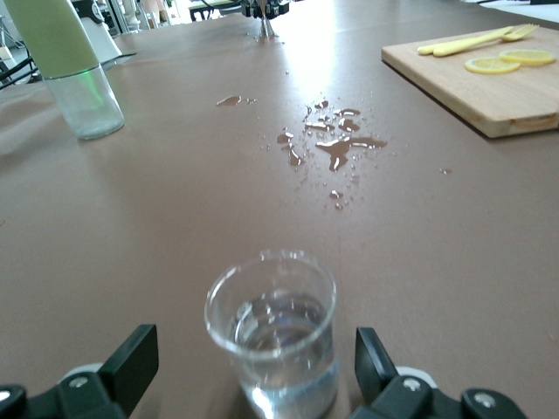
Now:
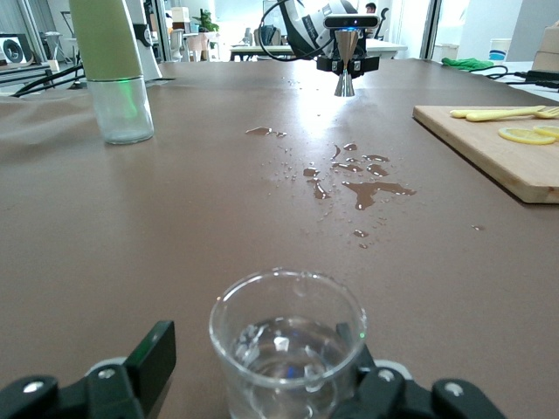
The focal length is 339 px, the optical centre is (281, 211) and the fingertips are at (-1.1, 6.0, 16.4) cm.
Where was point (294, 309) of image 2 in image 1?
[279, 284]
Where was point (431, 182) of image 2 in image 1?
[400, 129]
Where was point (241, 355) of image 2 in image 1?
[236, 333]
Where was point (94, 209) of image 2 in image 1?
[81, 213]
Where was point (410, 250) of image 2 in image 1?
[383, 205]
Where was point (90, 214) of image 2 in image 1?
[78, 218]
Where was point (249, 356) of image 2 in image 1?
[245, 331]
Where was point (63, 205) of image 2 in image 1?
[50, 213]
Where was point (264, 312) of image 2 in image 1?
[252, 293]
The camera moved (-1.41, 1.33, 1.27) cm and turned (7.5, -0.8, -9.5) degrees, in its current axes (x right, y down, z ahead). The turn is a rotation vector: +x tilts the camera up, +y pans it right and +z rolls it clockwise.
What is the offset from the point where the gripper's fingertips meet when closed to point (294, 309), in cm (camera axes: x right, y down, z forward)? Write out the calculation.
Same point in image 1: (279, 284)
Lens distortion: small
Without the rotation = (279, 284) rotated by (-7.5, 0.8, 9.5) degrees = (267, 331)
Shift in x = 267 − 294 = -27 px
Pixels from centre = 267 − 281 = -14 px
Depth = (focal length × move right − pixels from centre × move ahead) / shift = (339 × (-1.41) − (-14) × 1.27) / (-27) = (-477.99 − (-17.78)) / (-27) = -460.21 / (-27) = 17.0 cm
Right of the camera = (x − centre x) × depth / focal length = (294 − 281) × 17.0 / 339 = 0.7 cm
Down from the camera = (y − centre y) × depth / focal length = (309 − 211) × 17.0 / 339 = 4.9 cm
Offset = (right, down, depth) − fingertips = (0.7, 4.9, 17.0) − (-1.1, 6.0, 16.4) = (1.8, -1.1, 0.6) cm
Would the fingertips close on that exact spot? maybe
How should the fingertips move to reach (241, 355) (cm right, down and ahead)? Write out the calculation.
Same point in image 1: (236, 333)
Lens distortion: small
Without the rotation = (236, 333) rotated by (-7.5, 0.8, 9.5) degrees = (214, 376)
Shift in x = 214 − 241 = -27 px
Pixels from centre = 214 − 281 = -67 px
Depth = (focal length × move right − pixels from centre × move ahead) / shift = (339 × (-1.41) − (-67) × 1.27) / (-27) = (-477.99 − (-85.09)) / (-27) = -392.9 / (-27) = 14.6 cm
Right of the camera = (x − centre x) × depth / focal length = (241 − 281) × 14.6 / 339 = -1.7 cm
Down from the camera = (y − centre y) × depth / focal length = (355 − 211) × 14.6 / 339 = 6.2 cm
Offset = (right, down, depth) − fingertips = (-1.7, 6.2, 14.6) − (-1.1, 6.0, 16.4) = (-0.6, 0.2, -1.8) cm
Would the fingertips close on that exact spot? yes
